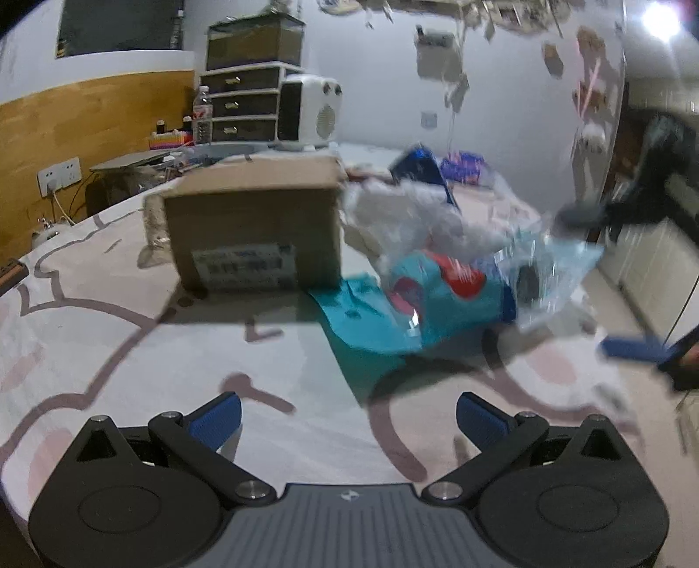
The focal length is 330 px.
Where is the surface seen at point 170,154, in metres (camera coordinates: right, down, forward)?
(-0.581, -0.542, 0.851)

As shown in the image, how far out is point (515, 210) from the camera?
51.2 centimetres

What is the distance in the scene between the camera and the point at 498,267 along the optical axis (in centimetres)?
20.4

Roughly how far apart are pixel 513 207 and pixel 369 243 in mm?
382

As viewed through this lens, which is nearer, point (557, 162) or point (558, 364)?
point (558, 364)

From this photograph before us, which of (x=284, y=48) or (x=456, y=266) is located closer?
(x=456, y=266)

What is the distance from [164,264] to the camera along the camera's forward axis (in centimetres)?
27.0

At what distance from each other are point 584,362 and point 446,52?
3.569 feet

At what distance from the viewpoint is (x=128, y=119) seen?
828mm

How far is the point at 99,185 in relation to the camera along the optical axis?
82.0 centimetres

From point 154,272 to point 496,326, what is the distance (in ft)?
0.965

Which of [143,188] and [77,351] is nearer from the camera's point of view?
[77,351]

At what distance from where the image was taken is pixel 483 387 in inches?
7.21

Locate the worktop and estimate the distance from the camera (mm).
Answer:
(130, 341), 186 mm

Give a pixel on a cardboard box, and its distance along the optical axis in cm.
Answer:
[253,227], 20.9 cm

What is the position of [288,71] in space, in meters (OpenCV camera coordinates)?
(-0.198, -0.818, 0.836)

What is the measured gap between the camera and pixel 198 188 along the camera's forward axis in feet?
0.627

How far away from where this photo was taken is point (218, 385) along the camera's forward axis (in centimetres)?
16.9

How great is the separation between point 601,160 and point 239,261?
48.33 inches
